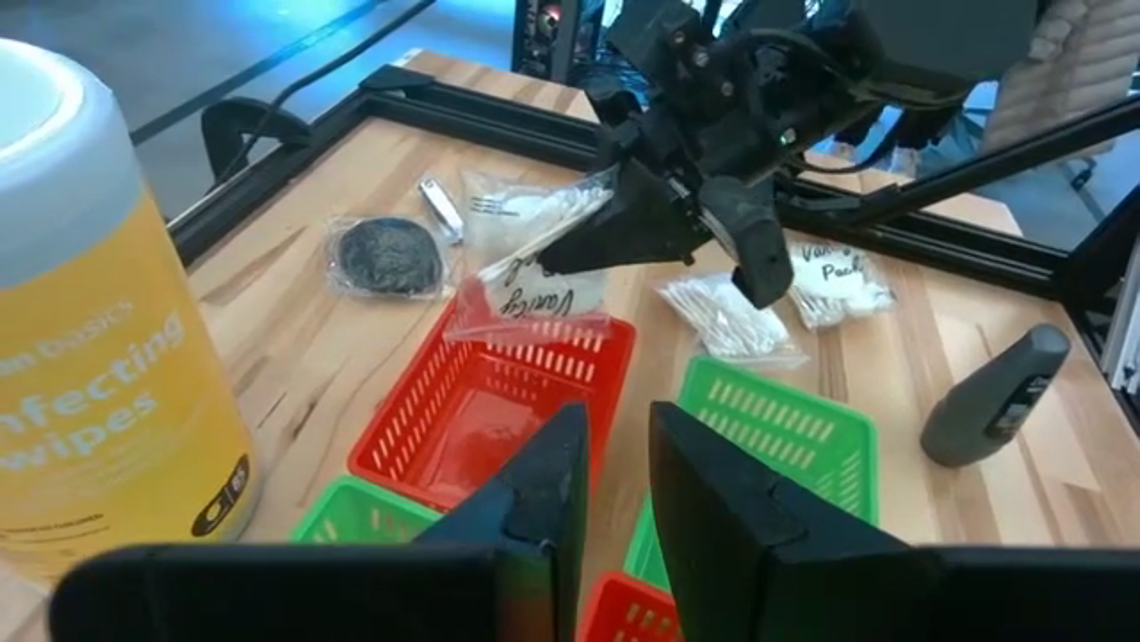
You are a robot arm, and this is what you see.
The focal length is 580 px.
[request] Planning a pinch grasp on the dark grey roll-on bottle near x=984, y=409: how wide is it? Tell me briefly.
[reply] The dark grey roll-on bottle near x=984, y=409: about 4.1 cm.
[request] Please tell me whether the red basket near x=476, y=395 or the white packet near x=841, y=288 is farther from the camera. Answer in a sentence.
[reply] The white packet is deeper.
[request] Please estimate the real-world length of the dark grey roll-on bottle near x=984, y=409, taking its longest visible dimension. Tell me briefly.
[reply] Approximately 10.7 cm.
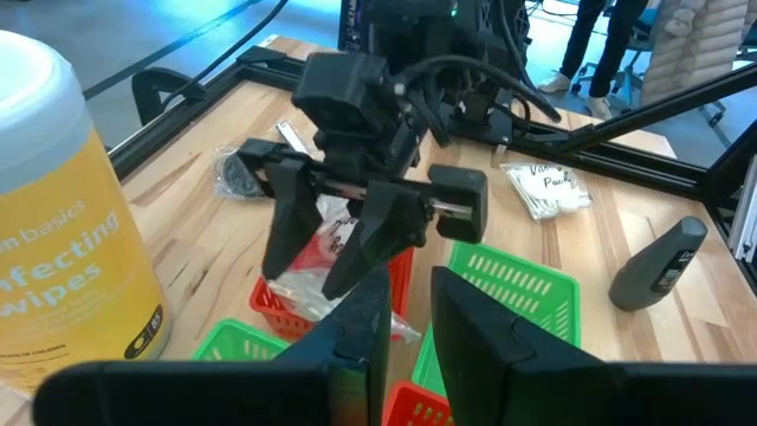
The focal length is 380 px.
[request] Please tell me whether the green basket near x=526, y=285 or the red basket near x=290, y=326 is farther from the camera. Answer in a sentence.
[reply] The green basket is deeper.
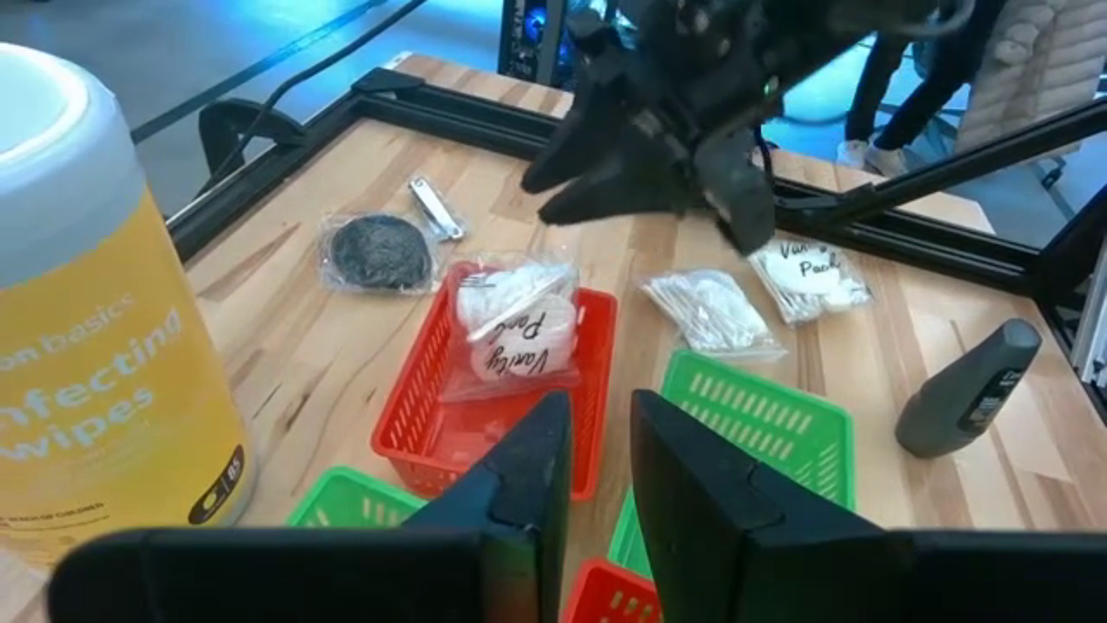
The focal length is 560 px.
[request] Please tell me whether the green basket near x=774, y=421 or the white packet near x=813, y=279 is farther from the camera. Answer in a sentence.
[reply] The white packet is deeper.
